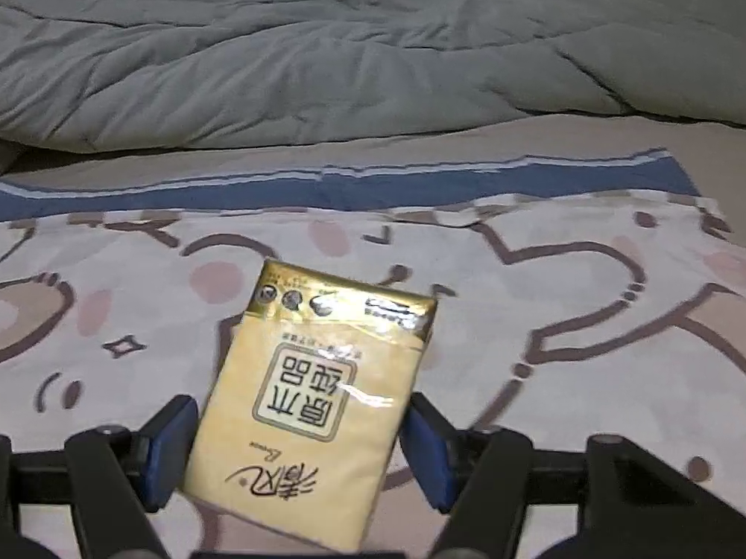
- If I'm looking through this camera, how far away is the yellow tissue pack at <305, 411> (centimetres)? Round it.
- 13 centimetres.
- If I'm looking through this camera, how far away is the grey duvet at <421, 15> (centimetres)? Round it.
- 67 centimetres.
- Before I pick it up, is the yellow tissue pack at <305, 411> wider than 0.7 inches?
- Yes.
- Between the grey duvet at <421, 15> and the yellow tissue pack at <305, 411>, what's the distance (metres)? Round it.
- 0.67 metres.
